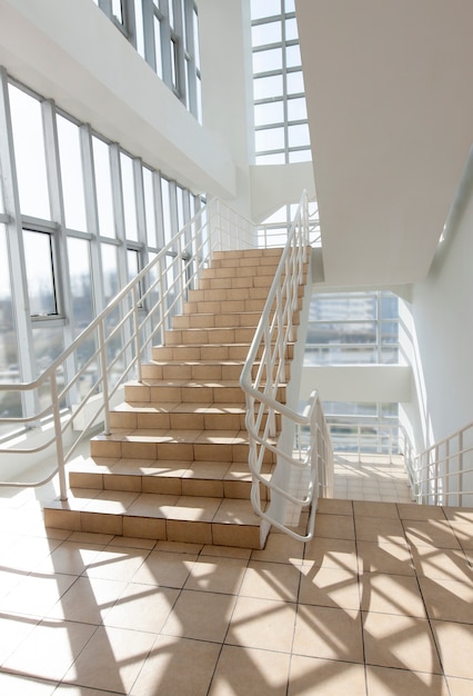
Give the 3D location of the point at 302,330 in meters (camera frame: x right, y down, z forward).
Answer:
(0.73, -0.19, 5.05)

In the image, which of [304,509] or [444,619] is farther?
[304,509]

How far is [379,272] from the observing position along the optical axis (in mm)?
6199

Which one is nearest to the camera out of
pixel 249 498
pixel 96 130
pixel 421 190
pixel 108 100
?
pixel 249 498

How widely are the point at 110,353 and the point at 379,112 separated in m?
4.68

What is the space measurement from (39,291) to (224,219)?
4.07 metres

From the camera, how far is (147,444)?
11.3ft

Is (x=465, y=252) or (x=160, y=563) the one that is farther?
(x=465, y=252)

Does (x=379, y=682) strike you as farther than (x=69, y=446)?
No

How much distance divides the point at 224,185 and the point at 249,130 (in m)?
1.68

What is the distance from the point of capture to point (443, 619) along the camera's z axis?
1.99 m

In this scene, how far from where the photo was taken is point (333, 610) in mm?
2074

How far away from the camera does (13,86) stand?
4711 mm

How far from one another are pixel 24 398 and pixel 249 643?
3.63m

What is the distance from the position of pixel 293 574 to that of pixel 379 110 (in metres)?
3.06

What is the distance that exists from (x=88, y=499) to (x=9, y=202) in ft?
10.3

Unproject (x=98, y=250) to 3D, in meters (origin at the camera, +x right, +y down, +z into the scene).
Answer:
(-1.81, -1.27, 6.00)

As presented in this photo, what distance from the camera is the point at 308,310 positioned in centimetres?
557

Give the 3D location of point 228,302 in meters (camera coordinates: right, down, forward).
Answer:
(-0.10, -0.54, 5.47)

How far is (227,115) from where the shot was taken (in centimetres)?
980

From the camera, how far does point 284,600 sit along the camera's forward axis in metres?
2.16

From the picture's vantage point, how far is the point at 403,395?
33.9ft

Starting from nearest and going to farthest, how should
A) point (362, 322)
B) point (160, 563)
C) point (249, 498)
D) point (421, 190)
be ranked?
1. point (160, 563)
2. point (249, 498)
3. point (421, 190)
4. point (362, 322)
